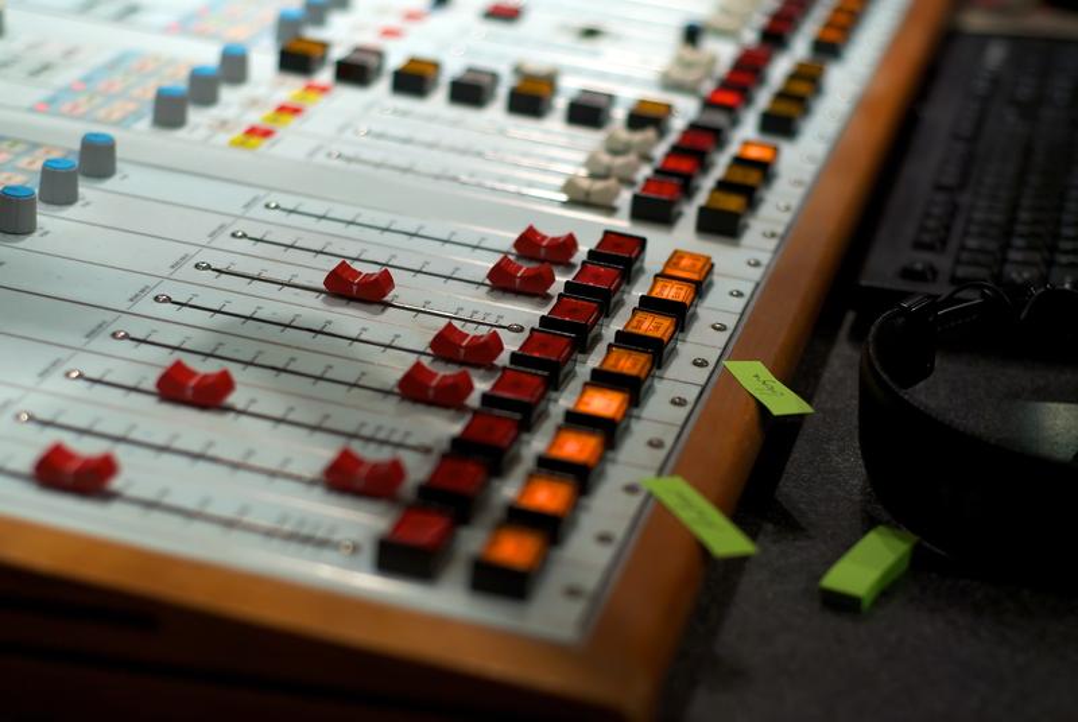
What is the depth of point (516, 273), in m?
0.84
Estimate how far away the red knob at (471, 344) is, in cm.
78.2
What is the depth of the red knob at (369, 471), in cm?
67.5
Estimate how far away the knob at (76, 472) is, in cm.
66.3
